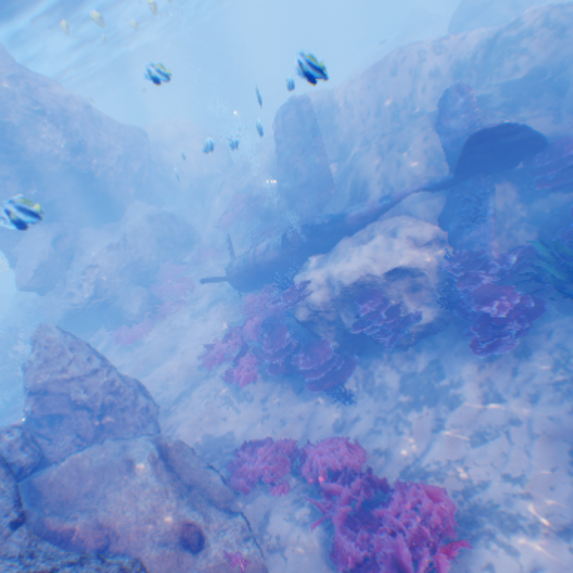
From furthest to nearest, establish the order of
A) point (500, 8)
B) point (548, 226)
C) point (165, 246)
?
point (500, 8) → point (165, 246) → point (548, 226)

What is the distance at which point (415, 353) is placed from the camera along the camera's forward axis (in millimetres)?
11323

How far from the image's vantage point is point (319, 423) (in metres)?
11.4

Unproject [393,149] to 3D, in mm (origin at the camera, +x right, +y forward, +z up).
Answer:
(2858, 13293, 3689)

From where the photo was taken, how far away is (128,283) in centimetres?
2131

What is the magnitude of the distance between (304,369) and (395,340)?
248 cm

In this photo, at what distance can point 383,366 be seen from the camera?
11657mm

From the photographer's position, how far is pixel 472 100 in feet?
40.7

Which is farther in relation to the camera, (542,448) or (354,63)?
(354,63)

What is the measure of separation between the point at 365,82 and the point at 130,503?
640 inches

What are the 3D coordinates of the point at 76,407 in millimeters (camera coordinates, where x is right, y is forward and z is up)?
(-5428, 11832, -3121)

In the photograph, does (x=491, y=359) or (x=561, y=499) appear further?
(x=491, y=359)

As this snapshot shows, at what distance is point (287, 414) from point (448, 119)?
28.3 feet

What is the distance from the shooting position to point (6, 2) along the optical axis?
18.2 m

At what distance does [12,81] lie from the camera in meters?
18.4

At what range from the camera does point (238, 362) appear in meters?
13.8

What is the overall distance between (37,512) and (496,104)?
14037mm

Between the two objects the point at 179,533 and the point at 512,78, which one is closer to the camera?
the point at 179,533

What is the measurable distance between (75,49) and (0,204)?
50.5 ft

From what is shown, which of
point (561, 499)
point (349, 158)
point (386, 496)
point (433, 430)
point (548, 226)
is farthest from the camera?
point (349, 158)

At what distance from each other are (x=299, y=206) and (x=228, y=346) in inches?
222

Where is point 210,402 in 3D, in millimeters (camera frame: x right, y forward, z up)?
(-2191, 13287, -3317)

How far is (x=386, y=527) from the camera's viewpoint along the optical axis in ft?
24.4
